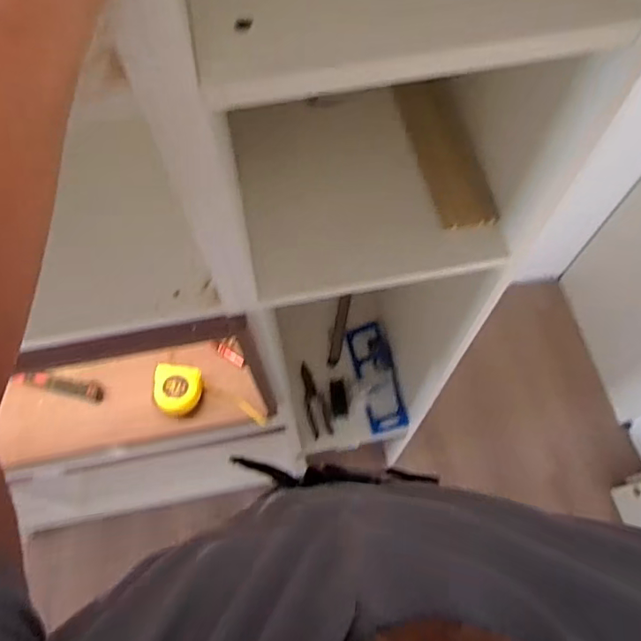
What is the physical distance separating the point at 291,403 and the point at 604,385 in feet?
3.83

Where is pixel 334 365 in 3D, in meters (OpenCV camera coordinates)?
(0.037, 0.120, 1.436)

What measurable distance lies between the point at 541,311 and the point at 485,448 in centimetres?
55.0

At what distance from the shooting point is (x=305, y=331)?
1414mm

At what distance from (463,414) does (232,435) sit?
3.914 ft

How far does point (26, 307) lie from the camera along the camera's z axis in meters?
0.31

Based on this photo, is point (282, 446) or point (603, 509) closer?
point (282, 446)

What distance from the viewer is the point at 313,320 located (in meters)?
1.42

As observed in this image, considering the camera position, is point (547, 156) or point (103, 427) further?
point (103, 427)

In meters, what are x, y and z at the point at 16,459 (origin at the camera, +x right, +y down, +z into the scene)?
(-0.506, 0.232, 0.888)

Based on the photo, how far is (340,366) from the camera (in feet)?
4.68

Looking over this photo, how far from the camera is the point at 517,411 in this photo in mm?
1966

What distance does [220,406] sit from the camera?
93.1 cm

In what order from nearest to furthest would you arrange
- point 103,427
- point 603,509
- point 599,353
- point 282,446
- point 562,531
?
point 562,531 < point 103,427 < point 282,446 < point 603,509 < point 599,353

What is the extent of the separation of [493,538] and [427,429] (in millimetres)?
1805

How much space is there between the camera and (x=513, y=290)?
2040 mm

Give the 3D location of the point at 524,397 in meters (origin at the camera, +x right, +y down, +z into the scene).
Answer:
(0.751, 0.285, 1.968)

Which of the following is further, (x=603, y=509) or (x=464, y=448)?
(x=464, y=448)

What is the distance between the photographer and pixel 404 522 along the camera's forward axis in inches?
12.85

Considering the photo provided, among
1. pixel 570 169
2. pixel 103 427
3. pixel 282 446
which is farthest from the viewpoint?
pixel 282 446

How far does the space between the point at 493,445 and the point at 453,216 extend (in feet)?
5.12

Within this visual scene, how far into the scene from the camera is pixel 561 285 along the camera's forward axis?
79.54 inches

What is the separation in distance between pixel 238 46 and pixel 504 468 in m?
1.71
